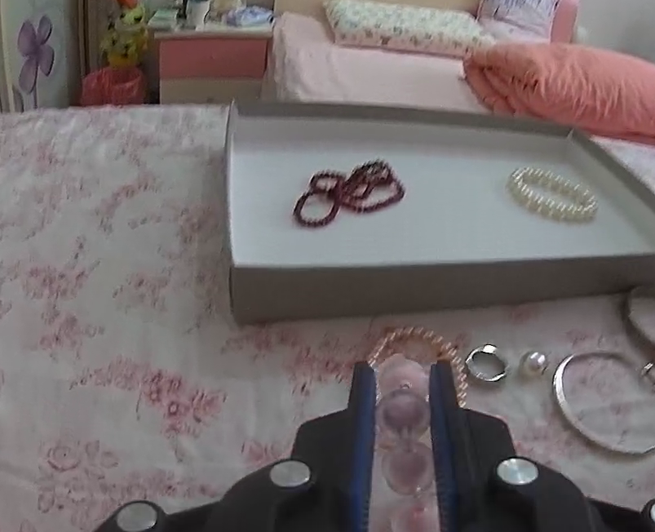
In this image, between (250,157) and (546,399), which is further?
(250,157)

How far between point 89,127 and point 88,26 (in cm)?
197.4

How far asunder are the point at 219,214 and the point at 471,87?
57.26 inches

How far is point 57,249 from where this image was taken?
10.77 inches

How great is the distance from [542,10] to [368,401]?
2.47 meters

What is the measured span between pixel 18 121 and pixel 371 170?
0.35 metres

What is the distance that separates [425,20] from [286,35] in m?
0.56

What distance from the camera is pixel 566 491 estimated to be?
65mm

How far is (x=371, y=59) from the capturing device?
1647 millimetres

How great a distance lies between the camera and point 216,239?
295 millimetres

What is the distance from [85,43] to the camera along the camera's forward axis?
1942 millimetres

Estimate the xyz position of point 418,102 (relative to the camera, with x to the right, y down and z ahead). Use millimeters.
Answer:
(252, -471, 1373)

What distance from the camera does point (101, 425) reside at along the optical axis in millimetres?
189

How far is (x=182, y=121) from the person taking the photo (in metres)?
0.43

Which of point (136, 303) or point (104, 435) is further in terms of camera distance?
point (136, 303)

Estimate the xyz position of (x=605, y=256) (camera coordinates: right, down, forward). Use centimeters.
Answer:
(16.0, -0.5, 25.9)

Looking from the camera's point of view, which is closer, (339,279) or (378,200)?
(339,279)

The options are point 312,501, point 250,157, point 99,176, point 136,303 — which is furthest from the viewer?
point 250,157

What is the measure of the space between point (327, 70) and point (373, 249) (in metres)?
1.34

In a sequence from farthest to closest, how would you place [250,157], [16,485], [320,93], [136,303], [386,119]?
[320,93]
[386,119]
[250,157]
[136,303]
[16,485]

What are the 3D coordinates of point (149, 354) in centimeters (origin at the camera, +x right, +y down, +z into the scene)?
(-8.4, 4.1, 22.4)

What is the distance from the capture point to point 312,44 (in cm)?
171.0

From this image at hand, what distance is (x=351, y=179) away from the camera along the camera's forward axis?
0.35 m
